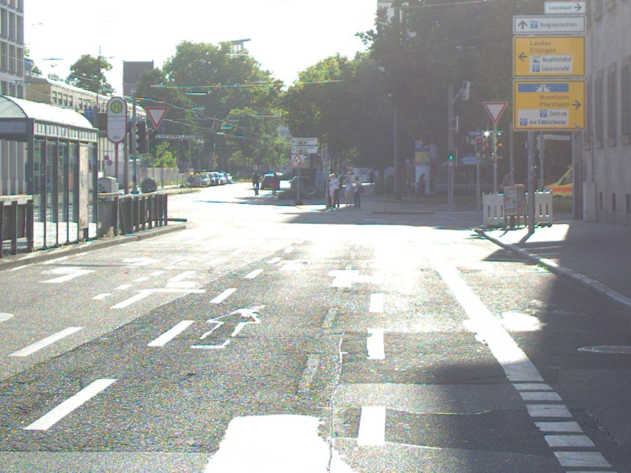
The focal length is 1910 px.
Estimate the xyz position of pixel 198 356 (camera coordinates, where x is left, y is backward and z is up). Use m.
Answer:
(1.02, -16.65, -1.04)

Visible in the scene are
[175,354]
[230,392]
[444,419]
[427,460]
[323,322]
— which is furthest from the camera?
[323,322]

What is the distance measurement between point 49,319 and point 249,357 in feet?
16.6

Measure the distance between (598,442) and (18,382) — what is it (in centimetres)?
502

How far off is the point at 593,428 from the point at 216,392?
302 centimetres

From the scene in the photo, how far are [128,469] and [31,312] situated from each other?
12093mm

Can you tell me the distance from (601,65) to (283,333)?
34.9m

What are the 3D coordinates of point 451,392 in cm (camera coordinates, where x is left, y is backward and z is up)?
(-99, -1397, -113)

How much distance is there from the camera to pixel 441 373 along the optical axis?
1521 centimetres

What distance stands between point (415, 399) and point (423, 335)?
5.99 metres

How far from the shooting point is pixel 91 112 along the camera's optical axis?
4423 cm

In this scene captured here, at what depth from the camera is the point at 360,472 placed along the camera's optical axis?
10133 millimetres

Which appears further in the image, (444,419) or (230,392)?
(230,392)

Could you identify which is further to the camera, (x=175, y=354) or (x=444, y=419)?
(x=175, y=354)

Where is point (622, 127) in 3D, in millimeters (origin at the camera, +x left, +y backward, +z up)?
(-9550, -59425, 3369)

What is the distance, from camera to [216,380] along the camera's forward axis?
1464 cm

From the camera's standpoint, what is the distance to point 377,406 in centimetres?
1306

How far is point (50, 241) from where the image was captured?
118 feet

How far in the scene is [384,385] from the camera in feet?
47.6

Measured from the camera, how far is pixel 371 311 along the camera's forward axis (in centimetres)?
2258

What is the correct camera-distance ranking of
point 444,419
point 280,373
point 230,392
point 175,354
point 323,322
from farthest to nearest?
point 323,322 > point 175,354 > point 280,373 > point 230,392 > point 444,419

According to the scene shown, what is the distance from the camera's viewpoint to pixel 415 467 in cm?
1028

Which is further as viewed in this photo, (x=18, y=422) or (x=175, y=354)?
(x=175, y=354)
